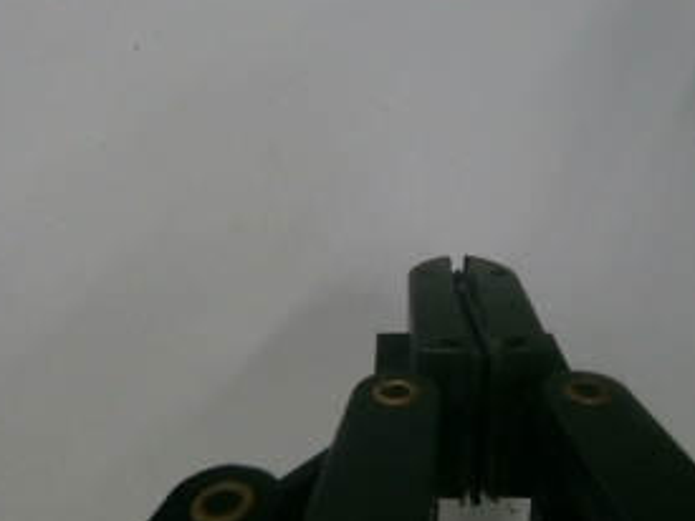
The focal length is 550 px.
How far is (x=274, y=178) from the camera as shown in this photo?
14.2cm

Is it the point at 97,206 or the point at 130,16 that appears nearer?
the point at 97,206

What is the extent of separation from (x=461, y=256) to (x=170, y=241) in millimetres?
69

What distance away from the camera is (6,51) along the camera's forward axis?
0.543 ft

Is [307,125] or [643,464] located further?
[307,125]

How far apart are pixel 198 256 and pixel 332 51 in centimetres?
7.5

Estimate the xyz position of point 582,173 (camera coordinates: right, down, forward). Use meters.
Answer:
(0.062, -0.023, 0.141)

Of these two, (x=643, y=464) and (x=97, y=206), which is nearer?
(x=643, y=464)

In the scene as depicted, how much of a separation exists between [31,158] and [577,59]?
15.3 cm

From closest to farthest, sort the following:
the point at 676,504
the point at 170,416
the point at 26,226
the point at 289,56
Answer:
the point at 676,504
the point at 170,416
the point at 26,226
the point at 289,56

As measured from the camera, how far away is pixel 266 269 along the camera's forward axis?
13.0cm

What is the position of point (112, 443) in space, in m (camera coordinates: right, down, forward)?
(-0.046, 0.036, 0.113)

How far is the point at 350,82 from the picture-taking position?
158mm

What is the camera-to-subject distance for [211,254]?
133 millimetres

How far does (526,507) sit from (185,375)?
0.07 m

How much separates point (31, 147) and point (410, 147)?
9.7 centimetres

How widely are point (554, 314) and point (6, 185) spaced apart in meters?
0.14

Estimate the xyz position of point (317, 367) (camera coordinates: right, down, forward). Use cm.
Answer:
(-0.6, 2.3, 11.8)

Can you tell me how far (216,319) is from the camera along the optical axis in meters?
0.12

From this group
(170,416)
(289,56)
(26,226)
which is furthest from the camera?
(289,56)

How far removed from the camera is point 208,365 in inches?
4.71

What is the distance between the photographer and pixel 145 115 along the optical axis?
0.15 metres

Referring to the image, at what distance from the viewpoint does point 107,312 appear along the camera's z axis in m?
0.13
